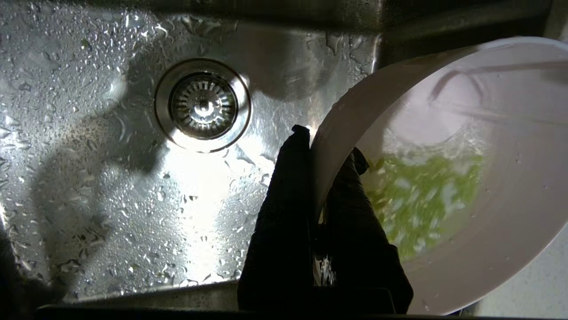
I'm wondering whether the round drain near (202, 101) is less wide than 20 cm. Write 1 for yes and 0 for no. 1
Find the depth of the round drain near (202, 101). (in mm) It's 379 mm away.
